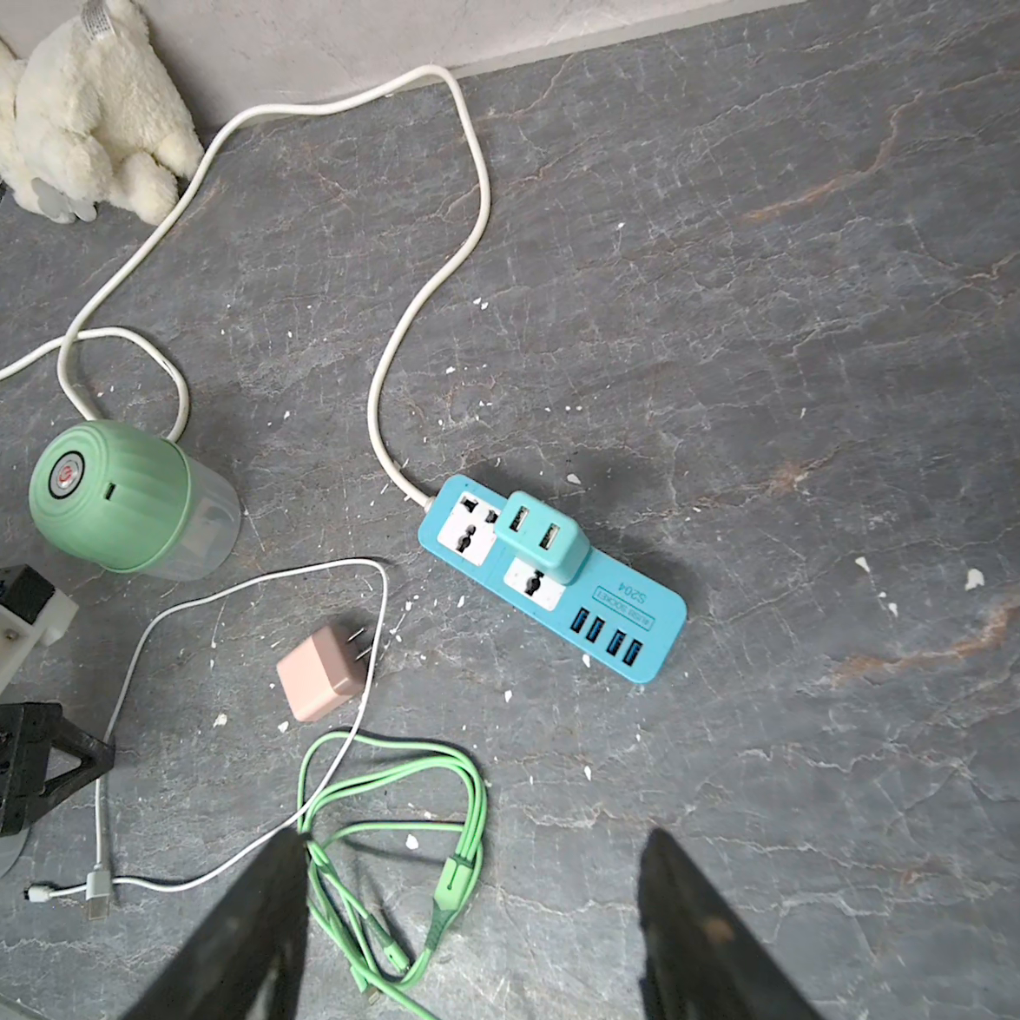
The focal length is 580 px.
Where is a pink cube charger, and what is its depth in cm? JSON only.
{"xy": [320, 674], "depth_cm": 35.9}
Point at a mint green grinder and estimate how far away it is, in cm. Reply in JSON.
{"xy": [129, 504], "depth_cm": 34.9}
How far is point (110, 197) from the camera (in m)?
0.549
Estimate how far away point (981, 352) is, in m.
0.315
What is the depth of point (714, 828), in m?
0.296
